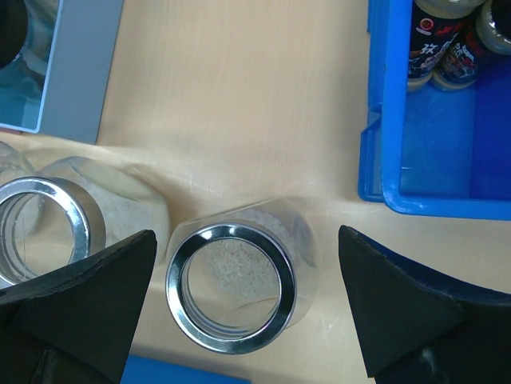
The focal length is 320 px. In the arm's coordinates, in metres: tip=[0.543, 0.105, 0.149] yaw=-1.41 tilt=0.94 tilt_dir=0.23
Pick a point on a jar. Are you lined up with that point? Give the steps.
Jar: pixel (242, 282)
Going straight down, the gripper lands at: (248, 233)
Offset right in the picture ≈ -0.020 m
Offset up in the picture ≈ -0.046 m
Picture right, in the arm's axes = (cos(yaw), sin(yaw)) = (cos(-1.41), sin(-1.41)) = (0.160, -0.987)
Picture up, in the arm's axes = (-sin(yaw), cos(yaw)) = (0.987, 0.160)
Move = offset right · picture right + offset up · picture up = -0.020 · (0.160, -0.987) + (-0.046) · (0.987, 0.160) = (-0.049, 0.012) m
Target = tip + move = (0.543, 0.105) + (-0.049, 0.012) = (0.494, 0.117) m
Length of the move = √((-0.049)² + 0.012²) = 0.050 m
Lined up (within 0.02 m)? 0.050 ≥ 0.02, so no
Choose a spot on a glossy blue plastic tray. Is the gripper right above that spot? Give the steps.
Glossy blue plastic tray: pixel (435, 147)
Going straight down, the gripper lands at: (248, 233)
Offset right in the picture ≈ 0.137 m
Offset up in the picture ≈ 0.061 m
Picture right, in the arm's axes = (cos(yaw), sin(yaw)) = (cos(-1.41), sin(-1.41)) = (0.160, -0.987)
Picture up, in the arm's axes = (-sin(yaw), cos(yaw)) = (0.987, 0.160)
Move = offset right · picture right + offset up · picture up = 0.137 · (0.160, -0.987) + 0.061 · (0.987, 0.160) = (0.082, -0.125) m
Target = tip + move = (0.543, 0.105) + (0.082, -0.125) = (0.625, -0.020) m
Length of the move = √(0.082² + (-0.125)²) = 0.149 m
Lined up (within 0.02 m)? 0.149 ≥ 0.02, so no
